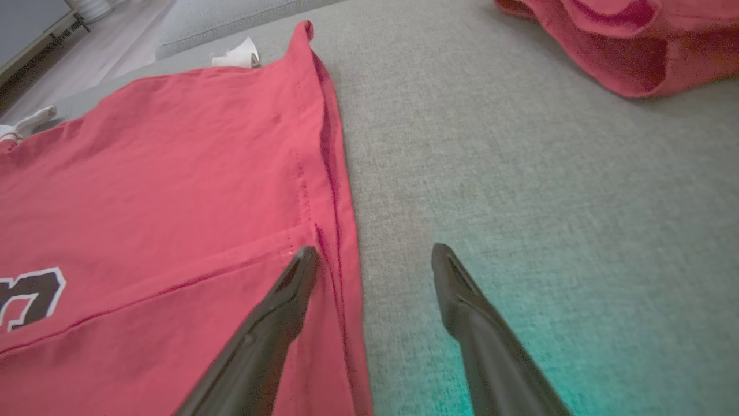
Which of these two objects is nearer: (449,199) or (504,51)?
(449,199)

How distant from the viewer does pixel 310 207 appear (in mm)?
124

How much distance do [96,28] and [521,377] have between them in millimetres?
3450

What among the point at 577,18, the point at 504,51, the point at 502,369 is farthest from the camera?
the point at 504,51

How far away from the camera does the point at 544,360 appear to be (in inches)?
3.44

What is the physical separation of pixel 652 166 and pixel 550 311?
78 mm

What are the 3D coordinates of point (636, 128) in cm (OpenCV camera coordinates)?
(11.8, -4.5, 12.1)

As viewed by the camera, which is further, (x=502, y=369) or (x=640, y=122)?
(x=640, y=122)

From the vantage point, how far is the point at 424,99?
15.2cm

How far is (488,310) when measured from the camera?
7.3 cm

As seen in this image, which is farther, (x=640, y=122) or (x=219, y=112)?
(x=219, y=112)

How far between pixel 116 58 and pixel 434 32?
2199 mm

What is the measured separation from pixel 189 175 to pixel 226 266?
0.217ft

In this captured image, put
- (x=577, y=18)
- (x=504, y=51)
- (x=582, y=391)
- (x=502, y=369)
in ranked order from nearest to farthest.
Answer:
(x=502, y=369), (x=582, y=391), (x=577, y=18), (x=504, y=51)

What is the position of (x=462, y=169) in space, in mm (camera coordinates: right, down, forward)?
(41, -27, 125)

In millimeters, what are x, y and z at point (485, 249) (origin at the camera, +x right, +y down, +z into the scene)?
(43, 7, 106)

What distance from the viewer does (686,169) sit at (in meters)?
0.108

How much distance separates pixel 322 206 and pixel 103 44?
8.944 feet

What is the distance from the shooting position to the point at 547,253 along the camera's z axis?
10.2 cm

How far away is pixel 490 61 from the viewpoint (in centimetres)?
16.1

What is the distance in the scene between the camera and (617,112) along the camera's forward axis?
0.126m

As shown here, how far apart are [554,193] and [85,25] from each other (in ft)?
11.549

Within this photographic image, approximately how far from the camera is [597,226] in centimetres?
10.3
